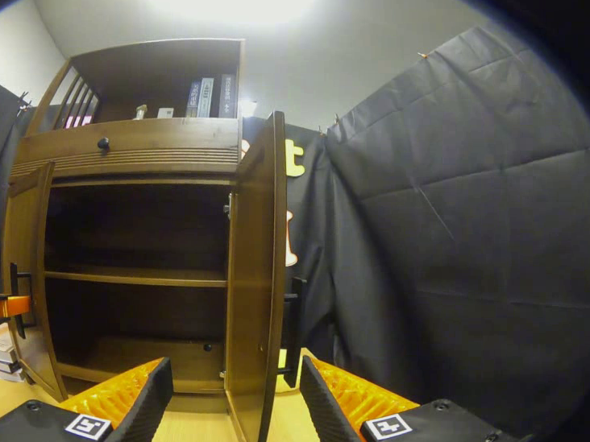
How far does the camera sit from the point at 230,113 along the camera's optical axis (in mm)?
641

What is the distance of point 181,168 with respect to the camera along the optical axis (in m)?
0.446

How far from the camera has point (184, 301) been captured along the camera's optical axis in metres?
0.787

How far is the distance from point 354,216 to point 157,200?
0.850 metres

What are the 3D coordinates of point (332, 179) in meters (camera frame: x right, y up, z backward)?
(0.208, 0.258, -1.388)

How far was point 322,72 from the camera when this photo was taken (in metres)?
1.708

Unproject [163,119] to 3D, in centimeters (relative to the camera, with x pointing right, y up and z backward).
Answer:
(-26.1, 25.6, -46.2)

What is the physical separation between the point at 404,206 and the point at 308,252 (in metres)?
0.596

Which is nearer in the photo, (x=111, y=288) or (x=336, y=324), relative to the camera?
(x=111, y=288)

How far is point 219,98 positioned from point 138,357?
2.903 ft

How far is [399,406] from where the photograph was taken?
3.03 inches

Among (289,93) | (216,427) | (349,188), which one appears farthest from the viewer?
(289,93)

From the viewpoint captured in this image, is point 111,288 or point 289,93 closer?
point 111,288

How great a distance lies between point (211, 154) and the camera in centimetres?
47.1

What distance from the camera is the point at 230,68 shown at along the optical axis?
0.709m

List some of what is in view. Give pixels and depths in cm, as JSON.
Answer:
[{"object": "shoe cabinet", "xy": [139, 279], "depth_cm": 39.2}]

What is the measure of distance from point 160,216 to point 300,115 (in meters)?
1.256

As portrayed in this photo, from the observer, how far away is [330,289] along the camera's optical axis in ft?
3.974
